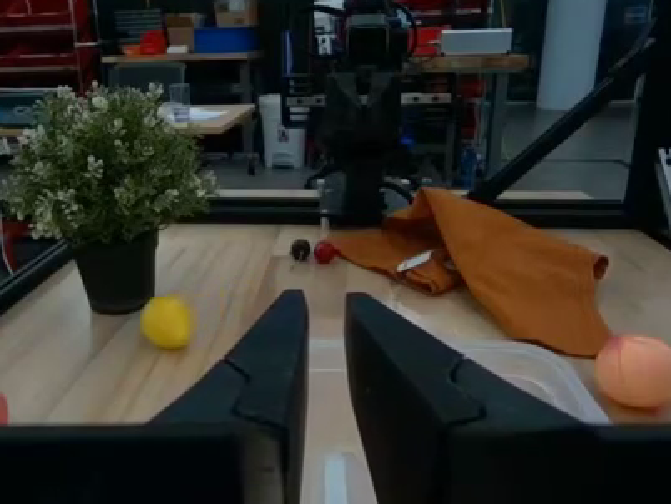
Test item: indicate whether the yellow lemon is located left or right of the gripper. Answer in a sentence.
To center on the yellow lemon, the arm must translate left.
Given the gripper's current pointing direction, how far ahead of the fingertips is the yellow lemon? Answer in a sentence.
The along-axis distance from the fingertips to the yellow lemon works out to 31.1 cm.
